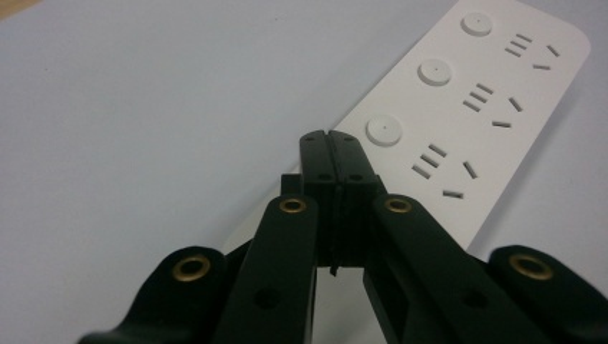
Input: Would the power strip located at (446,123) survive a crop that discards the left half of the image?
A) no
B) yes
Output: B
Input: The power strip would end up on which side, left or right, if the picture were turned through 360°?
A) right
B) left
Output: A
